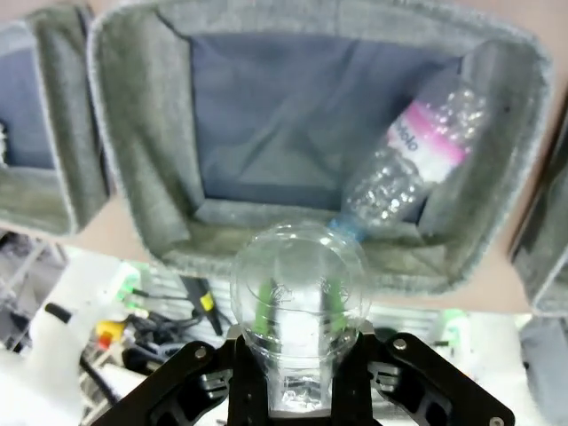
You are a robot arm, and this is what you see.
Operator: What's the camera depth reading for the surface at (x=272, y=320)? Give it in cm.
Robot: Approx. 9.7 centimeters.
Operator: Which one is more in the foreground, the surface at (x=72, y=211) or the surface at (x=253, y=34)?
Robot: The surface at (x=253, y=34).
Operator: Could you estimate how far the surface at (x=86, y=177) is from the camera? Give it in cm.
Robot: Approx. 27.0 centimeters.
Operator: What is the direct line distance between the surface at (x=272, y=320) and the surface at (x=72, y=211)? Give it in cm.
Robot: Approx. 25.4 centimeters.
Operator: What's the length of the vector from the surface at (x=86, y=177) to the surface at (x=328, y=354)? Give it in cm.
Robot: Approx. 28.2 centimeters.
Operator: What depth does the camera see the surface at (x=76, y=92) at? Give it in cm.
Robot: Approx. 22.5 centimeters.
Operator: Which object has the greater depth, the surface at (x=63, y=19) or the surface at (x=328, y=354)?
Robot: The surface at (x=63, y=19).
